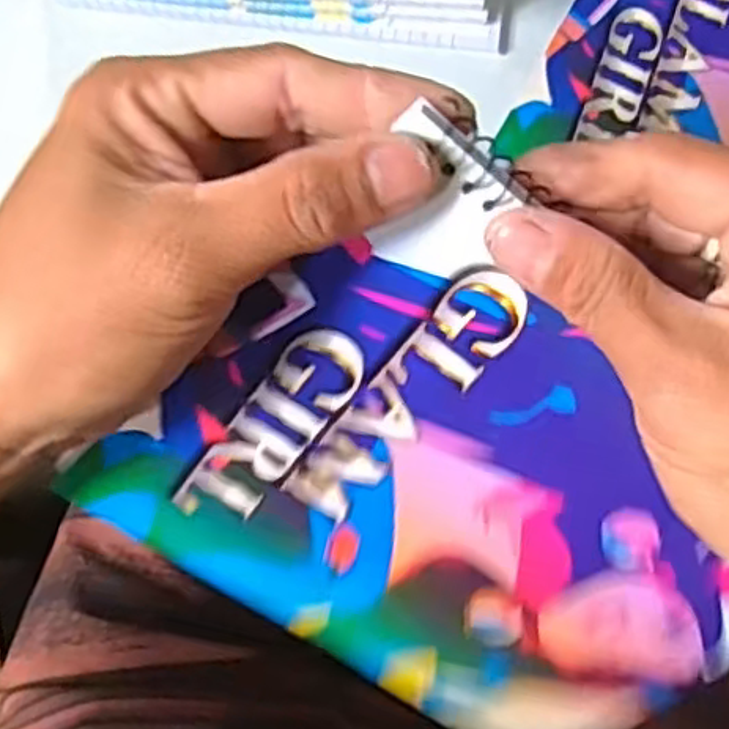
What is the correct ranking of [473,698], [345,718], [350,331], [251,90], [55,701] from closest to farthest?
[251,90], [350,331], [473,698], [345,718], [55,701]

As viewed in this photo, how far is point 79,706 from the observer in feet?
1.511

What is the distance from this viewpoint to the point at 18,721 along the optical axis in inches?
18.81

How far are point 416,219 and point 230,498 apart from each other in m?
0.100

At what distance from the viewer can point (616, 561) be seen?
27.3 centimetres

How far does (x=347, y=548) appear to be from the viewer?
277mm

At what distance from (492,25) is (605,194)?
0.750ft

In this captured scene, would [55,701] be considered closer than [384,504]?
No

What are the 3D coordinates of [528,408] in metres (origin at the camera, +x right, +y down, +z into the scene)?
(0.042, 0.011, 0.240)

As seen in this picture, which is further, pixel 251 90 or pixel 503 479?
pixel 503 479

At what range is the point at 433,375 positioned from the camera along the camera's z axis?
0.777 ft

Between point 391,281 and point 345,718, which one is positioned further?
point 345,718

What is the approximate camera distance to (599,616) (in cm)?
28.7

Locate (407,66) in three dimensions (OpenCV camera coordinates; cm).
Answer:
(1.9, -13.3, 41.5)

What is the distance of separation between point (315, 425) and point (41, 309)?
80mm

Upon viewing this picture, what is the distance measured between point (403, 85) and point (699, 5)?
238 mm

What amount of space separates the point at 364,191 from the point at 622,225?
6.5 cm

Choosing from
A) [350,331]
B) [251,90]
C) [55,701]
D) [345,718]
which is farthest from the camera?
[55,701]

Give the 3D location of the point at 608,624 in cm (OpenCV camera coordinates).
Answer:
(7.5, 7.9, 28.8)

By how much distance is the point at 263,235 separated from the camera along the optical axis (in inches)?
7.41

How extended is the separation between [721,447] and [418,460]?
9.4 cm

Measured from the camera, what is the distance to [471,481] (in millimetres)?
259

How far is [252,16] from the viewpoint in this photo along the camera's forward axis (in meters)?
0.412
